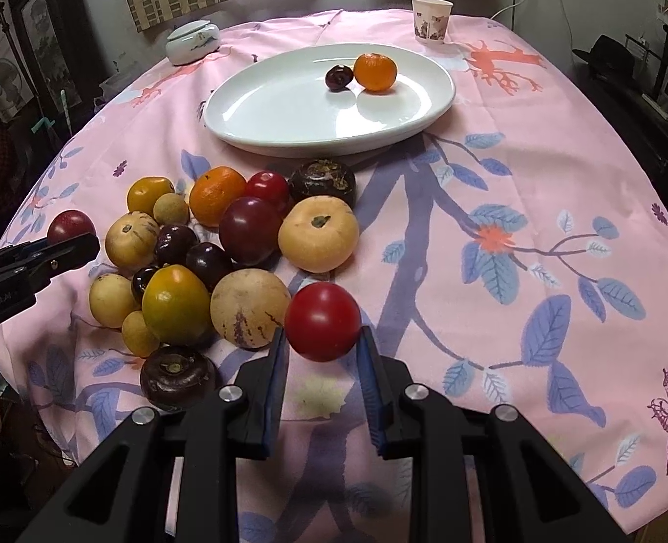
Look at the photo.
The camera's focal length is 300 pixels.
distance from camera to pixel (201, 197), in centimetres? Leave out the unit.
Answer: 18.7
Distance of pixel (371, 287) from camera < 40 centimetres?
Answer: yes
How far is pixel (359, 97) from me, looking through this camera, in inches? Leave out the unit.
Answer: 10.9
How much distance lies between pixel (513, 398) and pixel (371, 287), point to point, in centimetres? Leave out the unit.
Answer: 10.0
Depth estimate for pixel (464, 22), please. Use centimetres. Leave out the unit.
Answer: 45.2
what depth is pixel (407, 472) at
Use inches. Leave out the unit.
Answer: 3.7
